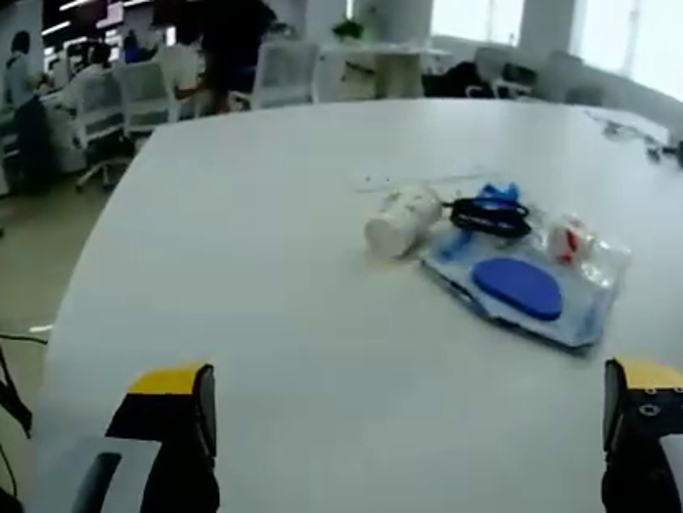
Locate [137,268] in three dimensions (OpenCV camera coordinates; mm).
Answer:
(-264, 21, 398)

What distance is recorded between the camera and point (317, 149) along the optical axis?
27.40 inches

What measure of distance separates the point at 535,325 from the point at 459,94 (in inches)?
103.26

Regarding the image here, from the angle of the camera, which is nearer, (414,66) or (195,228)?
(195,228)

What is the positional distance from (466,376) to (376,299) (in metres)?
0.12

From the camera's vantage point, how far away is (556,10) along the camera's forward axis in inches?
78.54

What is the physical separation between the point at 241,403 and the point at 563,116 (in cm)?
135.3

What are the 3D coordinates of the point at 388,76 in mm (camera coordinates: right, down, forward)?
(466, -1938, 3418)

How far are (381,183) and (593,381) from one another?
0.43 m

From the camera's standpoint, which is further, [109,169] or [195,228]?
[109,169]

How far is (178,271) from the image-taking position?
39.4 centimetres

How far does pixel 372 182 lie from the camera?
0.57 m

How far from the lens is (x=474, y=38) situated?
314.0 centimetres

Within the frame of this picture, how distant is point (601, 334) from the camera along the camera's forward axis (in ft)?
0.94

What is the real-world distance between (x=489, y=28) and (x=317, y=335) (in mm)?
3876

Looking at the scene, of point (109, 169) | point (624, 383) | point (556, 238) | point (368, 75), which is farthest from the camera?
point (368, 75)

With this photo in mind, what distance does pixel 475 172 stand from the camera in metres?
0.60

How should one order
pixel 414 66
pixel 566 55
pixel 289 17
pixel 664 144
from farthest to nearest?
pixel 289 17
pixel 414 66
pixel 566 55
pixel 664 144

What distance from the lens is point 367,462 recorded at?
221 millimetres

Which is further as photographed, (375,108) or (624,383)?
(375,108)

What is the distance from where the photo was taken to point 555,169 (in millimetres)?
627

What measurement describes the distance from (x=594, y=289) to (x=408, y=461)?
0.28 metres

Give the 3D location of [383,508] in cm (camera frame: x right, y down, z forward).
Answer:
(2.0, 17.2, 19.1)
